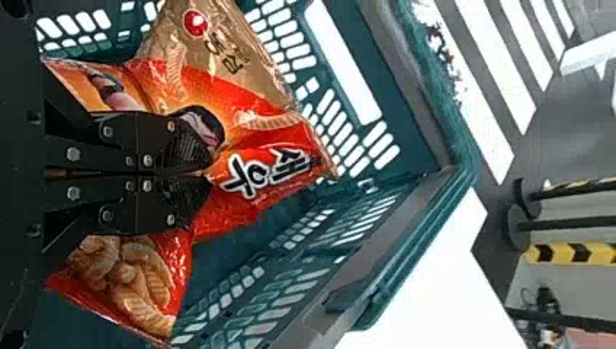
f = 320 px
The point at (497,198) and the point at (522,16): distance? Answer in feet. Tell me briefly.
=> Straight line: 7.7 feet.
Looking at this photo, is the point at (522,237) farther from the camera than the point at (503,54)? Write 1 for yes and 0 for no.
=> 0
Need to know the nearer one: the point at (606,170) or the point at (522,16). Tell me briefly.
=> The point at (522,16).
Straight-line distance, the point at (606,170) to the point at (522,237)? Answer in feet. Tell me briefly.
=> My estimate is 9.7 feet.
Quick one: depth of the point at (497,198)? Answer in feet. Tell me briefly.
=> About 7.0 feet from the camera.
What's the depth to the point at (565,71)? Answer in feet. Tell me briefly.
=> 12.1 feet.
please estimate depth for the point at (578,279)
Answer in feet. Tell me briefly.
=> 6.6 feet.
